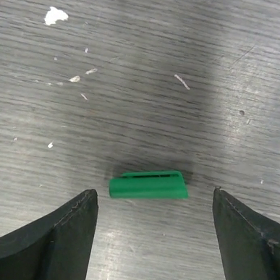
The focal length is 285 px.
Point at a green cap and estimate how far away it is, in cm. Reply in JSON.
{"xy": [148, 185], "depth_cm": 14.8}
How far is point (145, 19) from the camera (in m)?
0.127
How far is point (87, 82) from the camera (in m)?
0.138
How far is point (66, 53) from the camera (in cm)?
13.3
